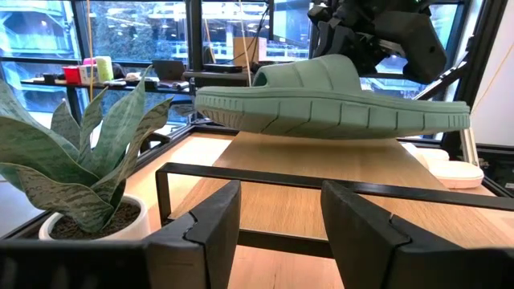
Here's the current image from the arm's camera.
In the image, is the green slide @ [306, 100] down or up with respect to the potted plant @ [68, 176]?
Up
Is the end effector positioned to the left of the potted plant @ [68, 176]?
No
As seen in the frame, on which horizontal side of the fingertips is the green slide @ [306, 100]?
Right
